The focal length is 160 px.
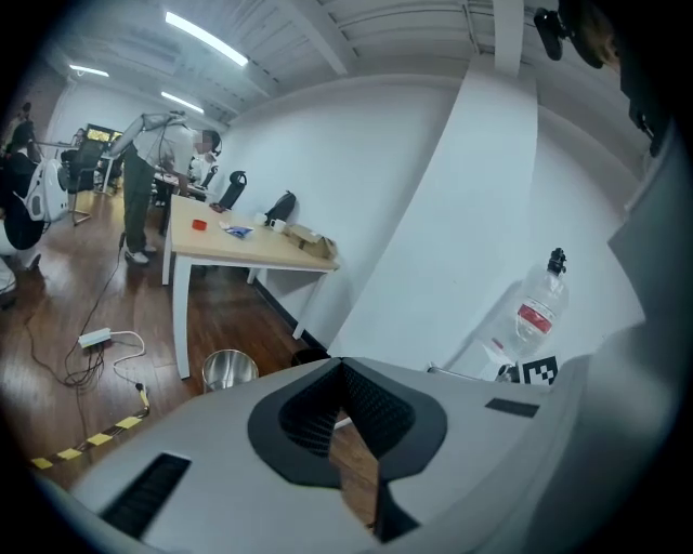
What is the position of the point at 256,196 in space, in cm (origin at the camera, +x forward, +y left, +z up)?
(189.8, 114.1, 100.5)

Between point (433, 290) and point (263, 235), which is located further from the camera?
point (263, 235)

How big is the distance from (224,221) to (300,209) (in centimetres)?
75.8

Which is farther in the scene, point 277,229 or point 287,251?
point 277,229

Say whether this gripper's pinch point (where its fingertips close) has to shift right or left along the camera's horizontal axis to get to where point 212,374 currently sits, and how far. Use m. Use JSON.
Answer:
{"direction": "left", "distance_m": 0.638}

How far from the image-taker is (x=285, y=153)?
1.666 m

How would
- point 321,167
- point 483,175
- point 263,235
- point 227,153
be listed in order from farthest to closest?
1. point 227,153
2. point 321,167
3. point 263,235
4. point 483,175

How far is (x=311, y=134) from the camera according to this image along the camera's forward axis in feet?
4.842

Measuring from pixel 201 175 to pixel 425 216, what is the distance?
182.49 inches

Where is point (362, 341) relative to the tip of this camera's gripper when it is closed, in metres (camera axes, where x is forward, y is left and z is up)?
(0.765, -0.101, -0.335)

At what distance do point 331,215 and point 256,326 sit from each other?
44.23 inches

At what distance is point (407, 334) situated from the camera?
0.761m

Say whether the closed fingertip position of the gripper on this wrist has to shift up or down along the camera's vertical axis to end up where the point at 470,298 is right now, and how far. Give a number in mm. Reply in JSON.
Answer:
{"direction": "down", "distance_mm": 64}

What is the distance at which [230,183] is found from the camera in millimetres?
2446

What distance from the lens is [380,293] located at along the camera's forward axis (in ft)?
2.750

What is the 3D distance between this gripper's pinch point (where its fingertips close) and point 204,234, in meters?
0.751

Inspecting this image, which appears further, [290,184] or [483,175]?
[290,184]

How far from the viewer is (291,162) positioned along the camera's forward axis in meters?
1.593

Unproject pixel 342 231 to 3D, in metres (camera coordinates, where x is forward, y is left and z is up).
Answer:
(1.247, 0.000, 0.323)

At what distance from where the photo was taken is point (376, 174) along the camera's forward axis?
43.83 inches

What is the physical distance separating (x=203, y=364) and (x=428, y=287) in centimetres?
131.8

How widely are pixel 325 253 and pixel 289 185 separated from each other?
0.999 m

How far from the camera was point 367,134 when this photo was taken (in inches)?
45.26

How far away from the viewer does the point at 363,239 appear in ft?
3.808

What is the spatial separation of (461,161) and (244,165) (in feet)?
9.900

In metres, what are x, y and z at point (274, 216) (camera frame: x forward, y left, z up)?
(1.447, 0.648, 0.530)

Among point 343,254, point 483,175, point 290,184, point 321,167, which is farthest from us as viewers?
point 290,184
